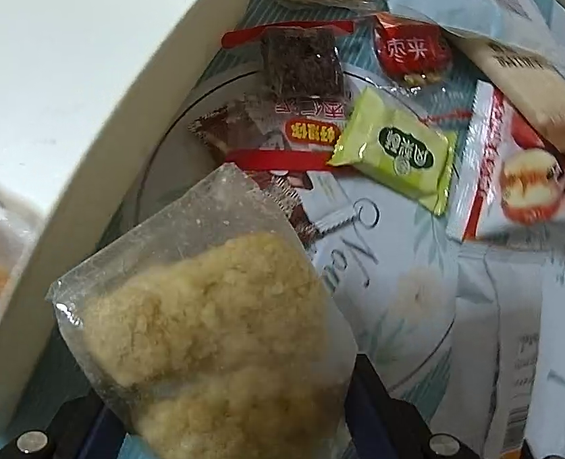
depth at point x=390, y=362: 22.3 centimetres
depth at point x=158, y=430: 9.1 centimetres
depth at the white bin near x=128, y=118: 13.4 centimetres
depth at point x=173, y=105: 18.7 centimetres
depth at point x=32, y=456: 6.2 centimetres
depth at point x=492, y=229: 21.3 centimetres
